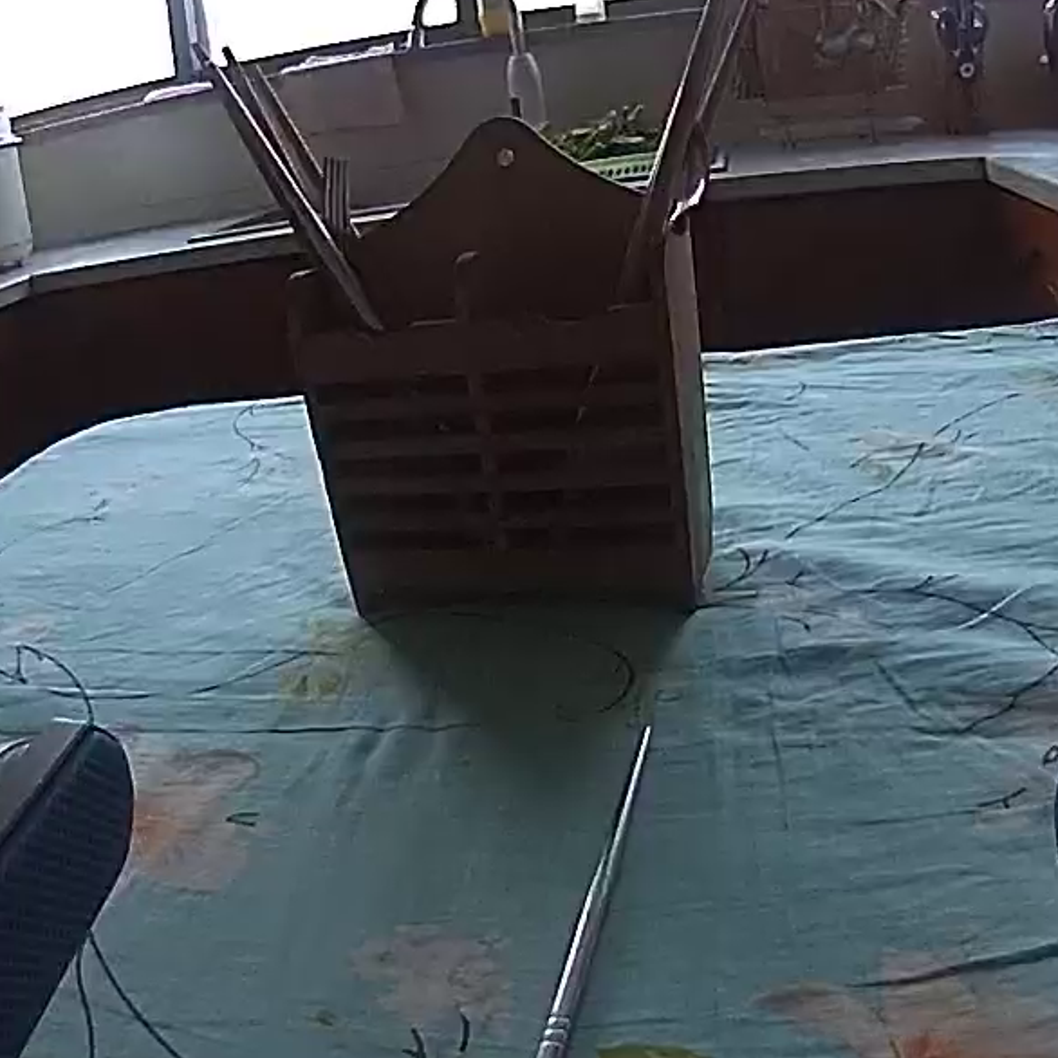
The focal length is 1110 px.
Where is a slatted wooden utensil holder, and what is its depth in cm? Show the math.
Location: (508, 443)
Endpoints: (479, 124), (513, 598)
Apparent size = √((513 - 479)² + (598 - 124)²) = 475 px
Actual size ≈ 17.8 cm
Distance from the camera = focal length · actual size / apparent size = 1110 · 17.8 / 475 = 41.6 cm
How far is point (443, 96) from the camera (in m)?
1.79
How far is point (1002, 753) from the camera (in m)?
0.27
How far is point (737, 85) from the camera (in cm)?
162.1
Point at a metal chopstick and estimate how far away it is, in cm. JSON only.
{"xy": [587, 932], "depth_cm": 23.0}
